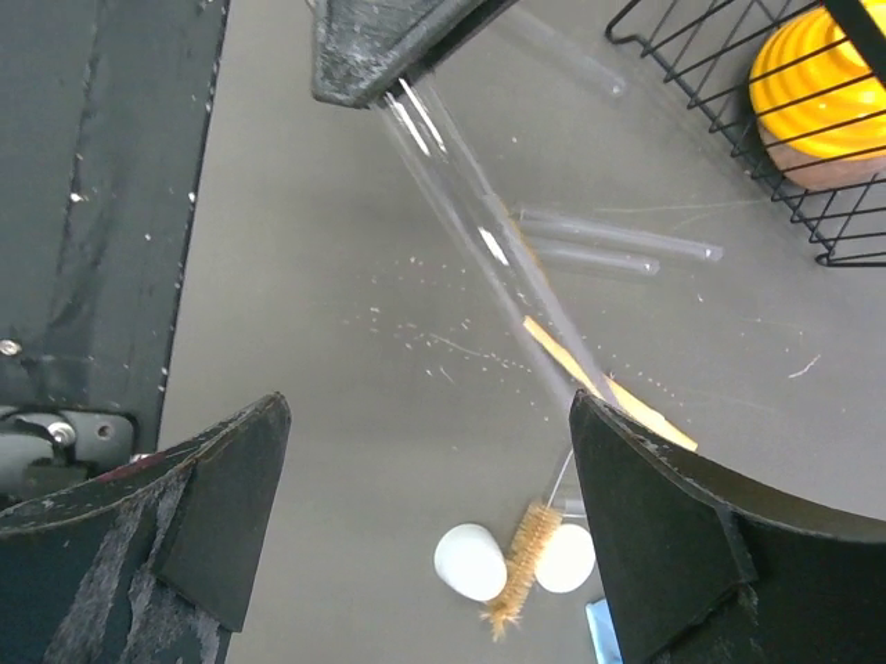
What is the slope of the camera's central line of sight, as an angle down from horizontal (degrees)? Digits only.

71

